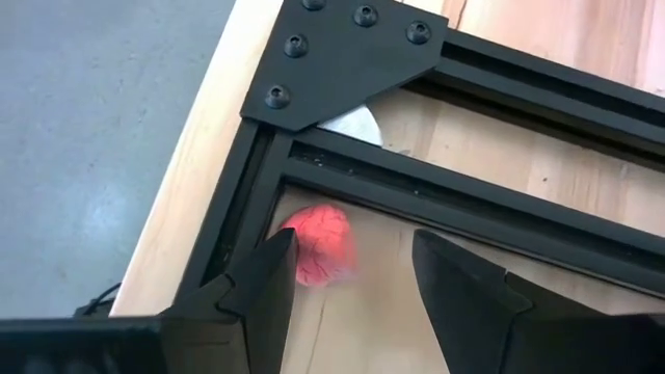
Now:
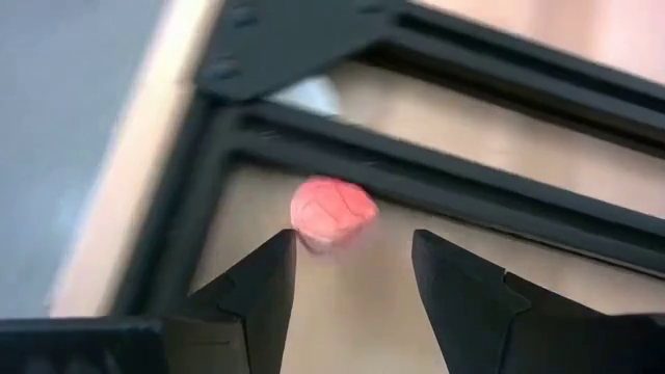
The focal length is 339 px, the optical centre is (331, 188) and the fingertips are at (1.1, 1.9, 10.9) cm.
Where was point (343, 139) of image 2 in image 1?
[387, 166]
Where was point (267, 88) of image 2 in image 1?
[317, 120]
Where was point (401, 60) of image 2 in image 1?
[448, 89]
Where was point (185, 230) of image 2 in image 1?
[238, 252]
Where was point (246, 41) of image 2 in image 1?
[298, 72]
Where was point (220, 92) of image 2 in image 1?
[273, 122]
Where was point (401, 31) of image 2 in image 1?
[449, 61]
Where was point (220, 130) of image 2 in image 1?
[271, 157]
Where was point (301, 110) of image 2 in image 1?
[349, 139]
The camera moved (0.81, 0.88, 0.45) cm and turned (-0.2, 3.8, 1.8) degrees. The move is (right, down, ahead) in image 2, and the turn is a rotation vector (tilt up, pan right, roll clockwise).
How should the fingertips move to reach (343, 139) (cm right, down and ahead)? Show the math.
Match in image 1: (387, 166)
Lens distortion: small
Corrected for the turn = (387, 166) rotated by (0.2, -3.8, -1.8) degrees = (363, 164)
Parallax in y = 164 − 139 = 25 px
Pixels from centre = 164 − 188 = -24 px
Depth = (focal length × move down − pixels from centre × move ahead) ÷ parallax = (339 × 0.88 − (-24) × 0.45) ÷ 25 = (298.32 − (-10.8)) ÷ 25 = 309.12 ÷ 25 = 12.4 cm
Right of the camera = (x − centre x) × depth ÷ focal length = (343 − 331) × 12.4 ÷ 339 = 0.4 cm
Down from the camera = (y − centre y) × depth ÷ focal length = (139 − 188) × 12.4 ÷ 339 = -1.8 cm
From the fingertips = (right, down, depth) − fingertips = (0.4, -1.8, 12.4) − (1.1, 1.9, 10.9) = (-0.7, -3.7, 1.5) cm
Would the fingertips close on that exact spot? no
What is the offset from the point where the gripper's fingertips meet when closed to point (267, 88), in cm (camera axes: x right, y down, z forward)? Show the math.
Match in image 1: (317, 120)
Lens distortion: small
Corrected for the turn = (317, 120) rotated by (0.2, -3.8, -1.8) degrees = (292, 119)
Parallax in y = 119 − 88 = 31 px
Pixels from centre = 119 − 188 = -69 px
Depth = (focal length × move down − pixels from centre × move ahead) ÷ parallax = (339 × 0.88 − (-69) × 0.45) ÷ 31 = (298.32 − (-31.05)) ÷ 31 = 329.37 ÷ 31 = 10.6 cm
Right of the camera = (x − centre x) × depth ÷ focal length = (267 − 331) × 10.6 ÷ 339 = -2.0 cm
Down from the camera = (y − centre y) × depth ÷ focal length = (88 − 188) × 10.6 ÷ 339 = -3.1 cm
From the fingertips = (right, down, depth) − fingertips = (-2.0, -3.1, 10.6) − (1.1, 1.9, 10.9) = (-3.1, -5.0, -0.3) cm
Would the fingertips close on that exact spot? no
